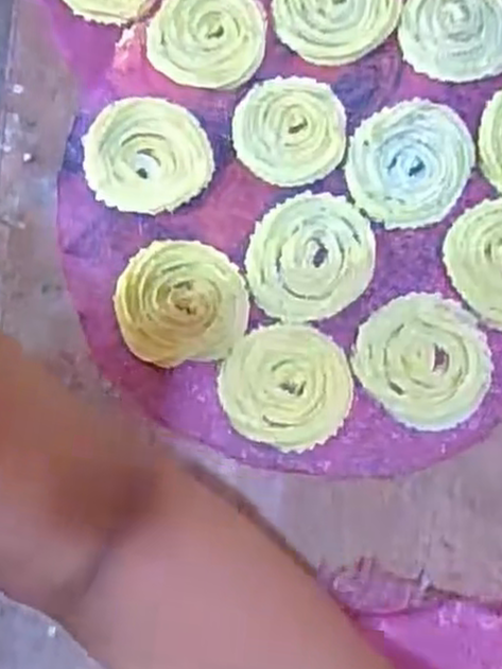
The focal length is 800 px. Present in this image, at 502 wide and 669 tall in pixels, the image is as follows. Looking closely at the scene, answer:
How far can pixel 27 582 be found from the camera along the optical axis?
0.317 meters

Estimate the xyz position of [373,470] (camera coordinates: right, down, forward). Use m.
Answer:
(0.069, 0.078, 0.475)

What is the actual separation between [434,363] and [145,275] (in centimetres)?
18.0

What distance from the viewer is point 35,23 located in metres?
0.524

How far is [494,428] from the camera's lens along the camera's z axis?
0.486 m

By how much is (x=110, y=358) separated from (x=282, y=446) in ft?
0.375

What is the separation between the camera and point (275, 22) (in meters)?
0.509

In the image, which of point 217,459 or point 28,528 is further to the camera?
point 217,459

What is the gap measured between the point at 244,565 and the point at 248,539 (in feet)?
0.051

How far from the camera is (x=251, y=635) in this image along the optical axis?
0.315 metres

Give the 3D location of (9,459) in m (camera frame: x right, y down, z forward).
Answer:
(-0.098, 0.050, 0.320)

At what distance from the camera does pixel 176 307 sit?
481mm

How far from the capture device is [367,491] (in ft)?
1.548

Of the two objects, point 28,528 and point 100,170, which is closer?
point 28,528

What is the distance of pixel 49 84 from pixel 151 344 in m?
0.186

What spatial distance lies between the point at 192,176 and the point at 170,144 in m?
0.025

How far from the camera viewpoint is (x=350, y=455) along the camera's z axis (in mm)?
474

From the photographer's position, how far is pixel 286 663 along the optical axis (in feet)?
1.022

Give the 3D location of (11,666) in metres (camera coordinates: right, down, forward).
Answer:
(-0.129, 0.178, 0.428)

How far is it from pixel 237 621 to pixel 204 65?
346mm
